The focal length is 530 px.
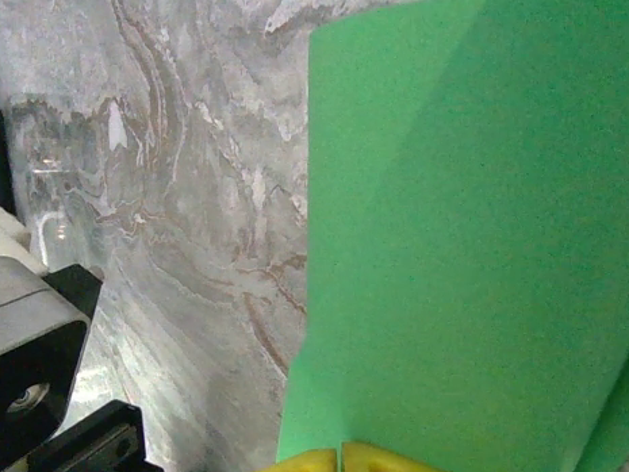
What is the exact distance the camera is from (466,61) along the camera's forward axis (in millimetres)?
64

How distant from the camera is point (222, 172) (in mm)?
134

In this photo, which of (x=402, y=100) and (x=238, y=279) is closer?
(x=402, y=100)

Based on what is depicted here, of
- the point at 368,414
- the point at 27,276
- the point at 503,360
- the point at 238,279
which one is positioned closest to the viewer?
the point at 503,360

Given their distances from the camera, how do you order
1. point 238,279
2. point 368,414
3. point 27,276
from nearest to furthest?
point 368,414, point 27,276, point 238,279

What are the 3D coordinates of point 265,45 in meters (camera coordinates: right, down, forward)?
(-0.010, -0.039, 0.112)

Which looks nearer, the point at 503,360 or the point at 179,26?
the point at 503,360

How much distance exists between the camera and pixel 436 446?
7.4 cm

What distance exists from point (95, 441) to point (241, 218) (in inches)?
3.47

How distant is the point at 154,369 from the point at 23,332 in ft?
0.338

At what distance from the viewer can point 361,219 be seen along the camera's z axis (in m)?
0.082

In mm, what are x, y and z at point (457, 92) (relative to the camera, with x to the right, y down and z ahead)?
(18, -18, 66)

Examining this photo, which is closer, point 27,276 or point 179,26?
point 27,276

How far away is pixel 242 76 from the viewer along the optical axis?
0.399 feet

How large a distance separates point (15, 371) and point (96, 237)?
0.153m

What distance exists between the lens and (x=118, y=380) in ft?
0.782

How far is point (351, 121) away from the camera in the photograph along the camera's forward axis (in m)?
0.083

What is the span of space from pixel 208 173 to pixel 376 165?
0.073 m

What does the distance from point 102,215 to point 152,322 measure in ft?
0.210

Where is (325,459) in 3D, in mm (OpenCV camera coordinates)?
(2, 35, 81)

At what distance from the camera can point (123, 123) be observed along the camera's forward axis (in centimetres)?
19.4

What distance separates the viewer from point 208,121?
5.42 inches

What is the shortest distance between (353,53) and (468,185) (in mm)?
29
